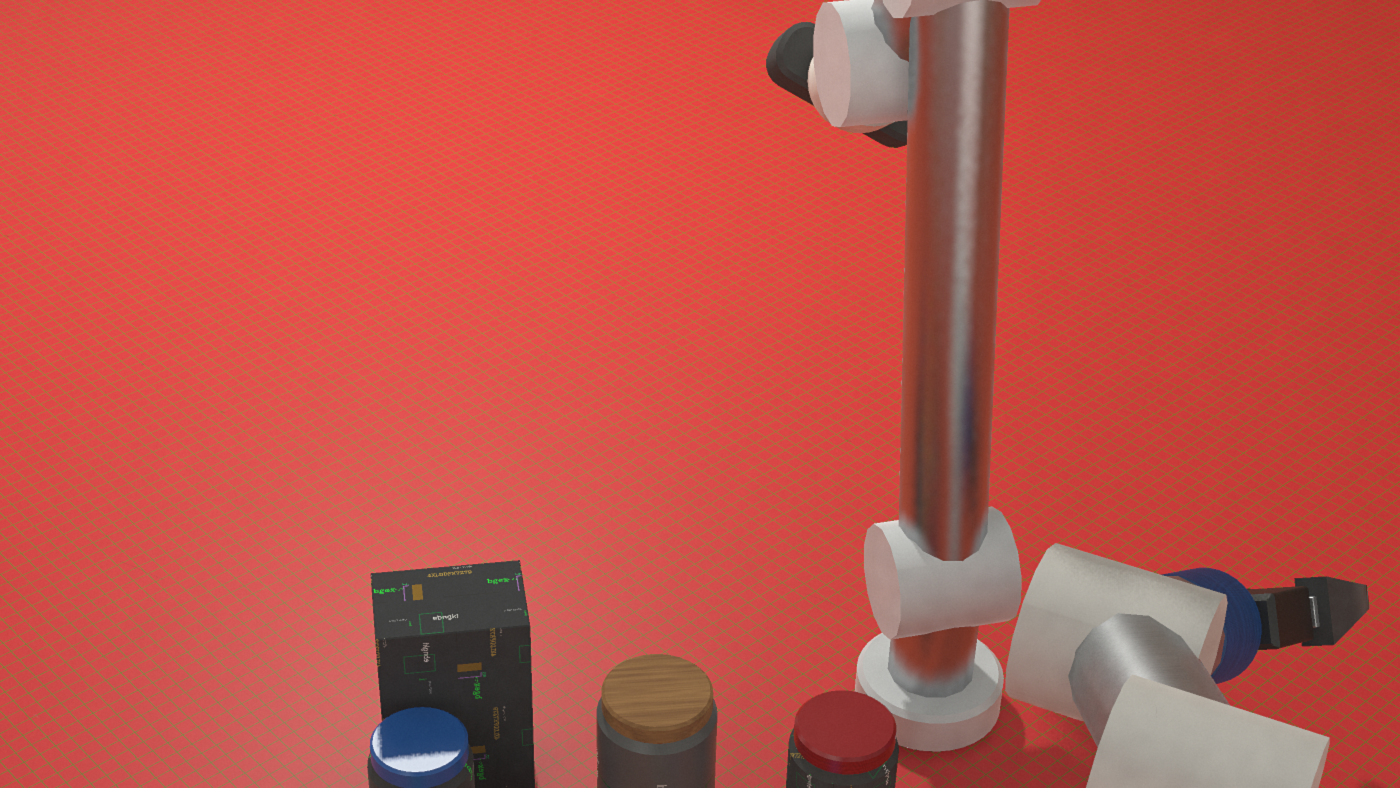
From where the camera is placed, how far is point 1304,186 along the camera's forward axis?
225.4cm

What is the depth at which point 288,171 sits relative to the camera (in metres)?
2.23

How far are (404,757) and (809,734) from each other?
10.20 inches

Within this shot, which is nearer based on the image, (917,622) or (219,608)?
(917,622)

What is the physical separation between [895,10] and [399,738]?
1.830ft

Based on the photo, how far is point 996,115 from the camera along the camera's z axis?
1.38m

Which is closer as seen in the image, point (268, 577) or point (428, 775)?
point (428, 775)

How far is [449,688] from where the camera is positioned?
1.46 metres

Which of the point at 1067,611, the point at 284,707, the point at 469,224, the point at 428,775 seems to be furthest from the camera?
the point at 469,224

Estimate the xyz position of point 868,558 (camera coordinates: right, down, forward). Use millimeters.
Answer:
(119, 116, 1561)

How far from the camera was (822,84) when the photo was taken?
4.744ft

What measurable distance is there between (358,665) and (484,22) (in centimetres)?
108.0

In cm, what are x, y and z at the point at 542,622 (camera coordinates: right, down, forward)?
(-12.0, 17.4, 168.1)

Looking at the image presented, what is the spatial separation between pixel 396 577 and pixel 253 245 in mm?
730

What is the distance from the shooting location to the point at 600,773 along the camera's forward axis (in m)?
1.46

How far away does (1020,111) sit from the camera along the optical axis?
2372 mm

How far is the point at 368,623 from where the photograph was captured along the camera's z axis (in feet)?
5.50
